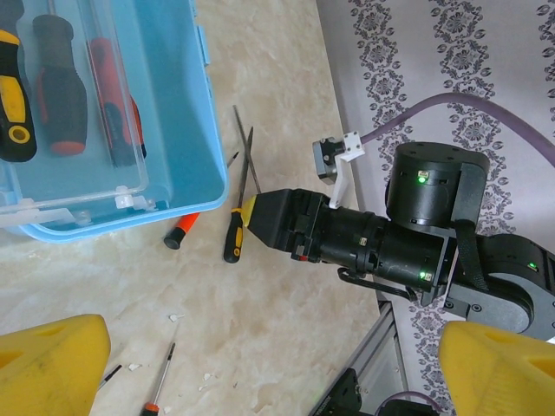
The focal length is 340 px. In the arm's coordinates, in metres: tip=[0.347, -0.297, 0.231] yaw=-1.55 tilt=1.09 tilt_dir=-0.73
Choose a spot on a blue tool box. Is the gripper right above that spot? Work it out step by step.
Blue tool box: at (89, 199)
Where the gripper would land: (12, 311)
Error right in the image ≈ -0.004 m
Error up in the image ≈ 0.058 m
Image right, in the arm's axes = (cos(yaw), sin(yaw)) = (cos(-1.55), sin(-1.55)) = (0.021, -1.000)
Image up, in the arm's axes = (-sin(yaw), cos(yaw)) = (1.000, 0.021)
Move = error right × image right + error up × image up = -0.004 × (0.021, -1.000) + 0.058 × (1.000, 0.021) = (0.058, 0.005) m
Goal = tip + move = (0.347, -0.297) + (0.058, 0.005) = (0.405, -0.292) m
Length of the move = √(0.058² + 0.005²) = 0.058 m
Lined up (within 0.02 m)? 0.058 ≥ 0.02, so no
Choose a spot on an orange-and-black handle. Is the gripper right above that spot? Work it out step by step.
Orange-and-black handle: at (234, 238)
Where the gripper would land: (12, 311)
Error right in the image ≈ 0.185 m
Error up in the image ≈ 0.073 m
Image right, in the arm's axes = (cos(yaw), sin(yaw)) = (cos(-1.55), sin(-1.55)) = (0.021, -1.000)
Image up, in the arm's axes = (-sin(yaw), cos(yaw)) = (1.000, 0.021)
Move = error right × image right + error up × image up = 0.185 × (0.021, -1.000) + 0.073 × (1.000, 0.021) = (0.077, -0.183) m
Goal = tip + move = (0.347, -0.297) + (0.077, -0.183) = (0.424, -0.480) m
Length of the move = √(0.077² + (-0.183)²) = 0.199 m
Lined up (within 0.02 m)? 0.199 ≥ 0.02, so no
